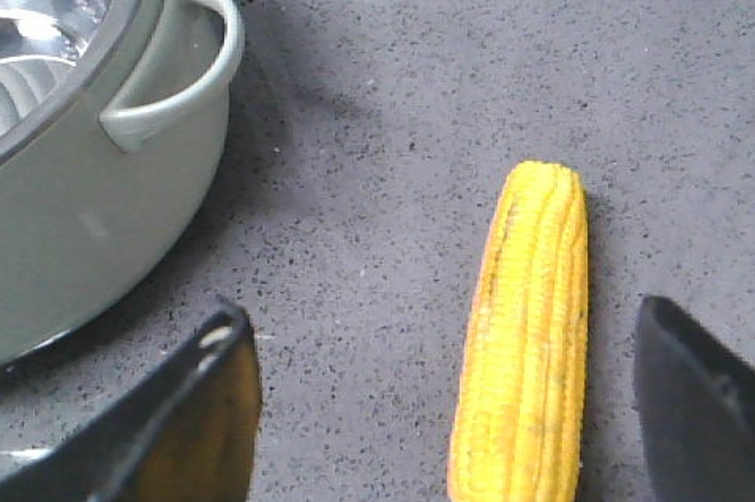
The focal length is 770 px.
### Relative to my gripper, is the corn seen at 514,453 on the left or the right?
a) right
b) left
a

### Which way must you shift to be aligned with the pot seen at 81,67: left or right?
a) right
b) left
b

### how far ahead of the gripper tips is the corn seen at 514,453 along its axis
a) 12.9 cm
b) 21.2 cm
a

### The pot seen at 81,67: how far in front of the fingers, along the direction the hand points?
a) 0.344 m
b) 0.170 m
b

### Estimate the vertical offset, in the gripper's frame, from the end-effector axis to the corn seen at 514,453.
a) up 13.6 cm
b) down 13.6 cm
b

